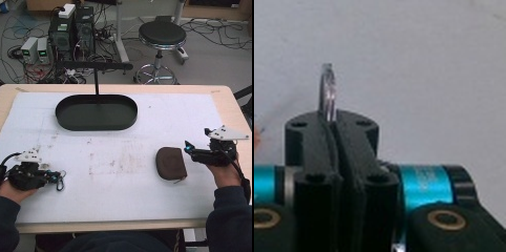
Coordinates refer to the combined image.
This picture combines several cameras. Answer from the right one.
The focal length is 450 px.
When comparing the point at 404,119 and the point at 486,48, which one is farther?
the point at 486,48

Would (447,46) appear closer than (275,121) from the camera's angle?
No

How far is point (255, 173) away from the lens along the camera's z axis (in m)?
0.084

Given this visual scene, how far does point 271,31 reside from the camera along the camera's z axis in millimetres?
137

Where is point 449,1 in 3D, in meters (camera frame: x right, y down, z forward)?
(0.024, -0.045, 0.172)

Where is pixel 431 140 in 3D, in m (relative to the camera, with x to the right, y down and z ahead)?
(0.015, 0.005, 0.143)

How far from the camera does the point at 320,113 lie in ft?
0.352

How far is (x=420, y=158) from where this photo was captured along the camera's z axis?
0.454ft

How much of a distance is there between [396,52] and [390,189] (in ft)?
0.266

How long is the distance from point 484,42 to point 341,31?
5.4 centimetres

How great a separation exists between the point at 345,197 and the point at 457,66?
8.8cm

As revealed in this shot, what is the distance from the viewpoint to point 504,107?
16.0cm

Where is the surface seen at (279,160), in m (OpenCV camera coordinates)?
(-0.028, 0.010, 0.120)

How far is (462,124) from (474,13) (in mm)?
48

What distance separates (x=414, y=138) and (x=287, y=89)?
0.041 metres

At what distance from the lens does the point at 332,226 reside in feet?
0.265

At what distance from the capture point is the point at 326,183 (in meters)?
0.079

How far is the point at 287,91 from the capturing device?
0.427ft

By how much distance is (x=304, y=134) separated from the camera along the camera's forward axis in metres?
0.096

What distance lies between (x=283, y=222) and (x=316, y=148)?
2.3cm
